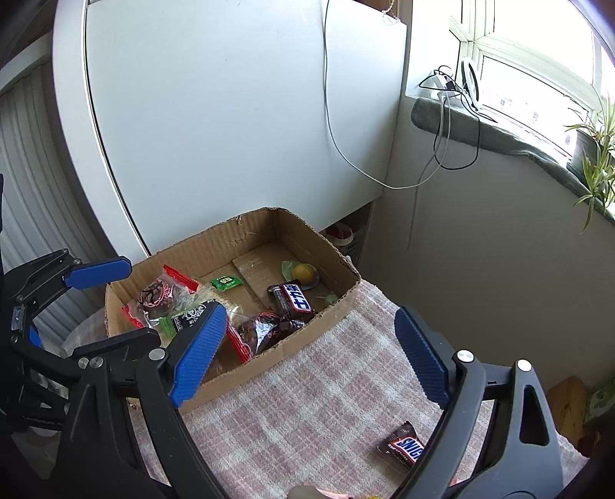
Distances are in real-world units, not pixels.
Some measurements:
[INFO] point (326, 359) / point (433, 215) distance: 0.507 metres
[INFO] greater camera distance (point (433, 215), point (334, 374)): point (433, 215)
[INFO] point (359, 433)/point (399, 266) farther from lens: point (399, 266)
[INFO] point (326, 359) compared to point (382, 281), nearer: point (326, 359)
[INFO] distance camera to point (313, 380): 0.210 metres
